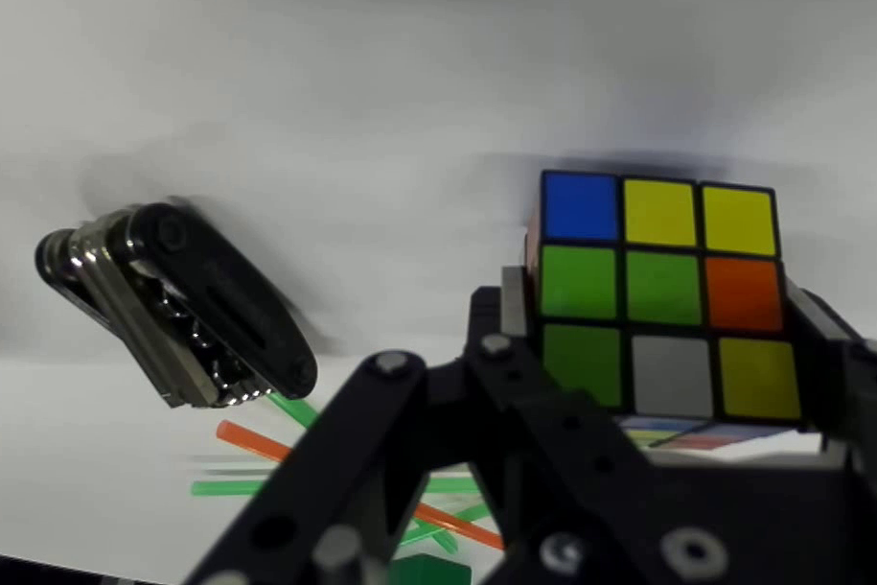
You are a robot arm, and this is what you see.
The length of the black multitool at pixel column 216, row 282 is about 8.2 cm.
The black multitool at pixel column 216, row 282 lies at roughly 19.9 cm from the camera.
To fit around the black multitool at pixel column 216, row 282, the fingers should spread 4.5 cm.
